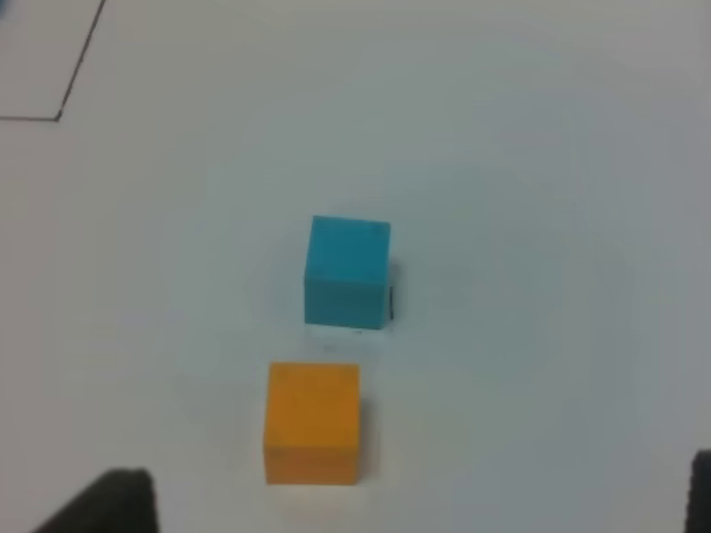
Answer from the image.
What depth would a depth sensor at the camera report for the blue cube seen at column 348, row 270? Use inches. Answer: 16.1 in
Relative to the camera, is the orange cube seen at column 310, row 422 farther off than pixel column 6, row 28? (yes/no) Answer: No
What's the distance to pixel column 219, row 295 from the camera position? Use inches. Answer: 17.7 in
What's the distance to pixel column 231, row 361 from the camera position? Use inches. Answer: 16.6 in
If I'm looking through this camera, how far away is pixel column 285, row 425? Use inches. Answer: 14.0 in
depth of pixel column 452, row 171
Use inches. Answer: 20.4 in
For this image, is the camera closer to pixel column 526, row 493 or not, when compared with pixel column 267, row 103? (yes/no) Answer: Yes
